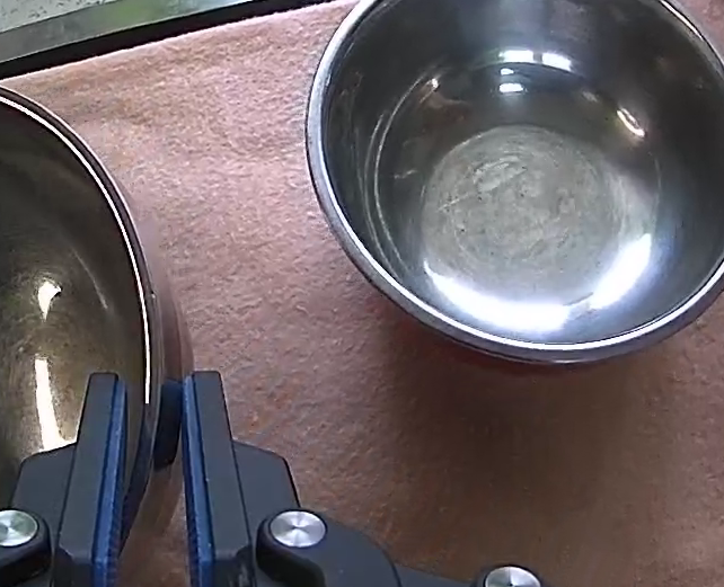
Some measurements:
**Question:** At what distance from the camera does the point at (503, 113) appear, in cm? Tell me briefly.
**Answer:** Looking through the camera, the point at (503, 113) is about 19 centimetres away.

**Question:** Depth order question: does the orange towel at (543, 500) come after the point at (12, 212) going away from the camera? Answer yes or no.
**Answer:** yes

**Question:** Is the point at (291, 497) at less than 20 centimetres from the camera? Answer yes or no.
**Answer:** yes

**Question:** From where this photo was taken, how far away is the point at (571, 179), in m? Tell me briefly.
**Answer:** From where the picture was taken, the point at (571, 179) is about 0.19 metres away.

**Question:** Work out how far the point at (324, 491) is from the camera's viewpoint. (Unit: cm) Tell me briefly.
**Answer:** The distance between the lens and the point at (324, 491) is 19 centimetres.

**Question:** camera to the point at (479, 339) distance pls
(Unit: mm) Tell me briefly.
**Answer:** The point at (479, 339) has a depth from the camera of 140 millimetres.

